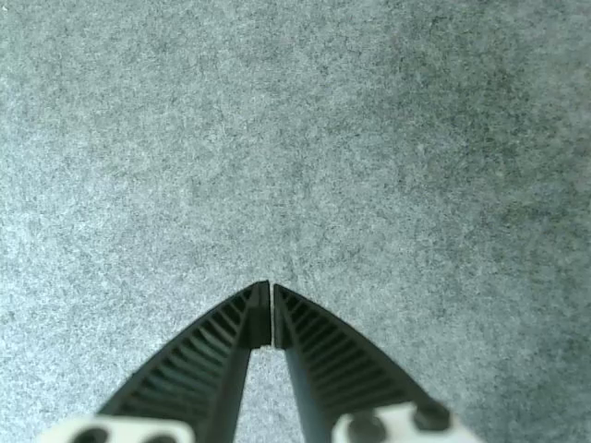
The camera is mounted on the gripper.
distance camera to the surface at (x=185, y=146): 283 millimeters
closer to camera (the surface at (x=41, y=360) vs the surface at (x=443, y=19)): the surface at (x=443, y=19)
viewer distance to the surface at (x=376, y=19): 256 millimeters
straight-line distance the surface at (x=41, y=360) to the surface at (x=185, y=146): 197 millimeters
the surface at (x=246, y=145) camera depth: 275 millimeters
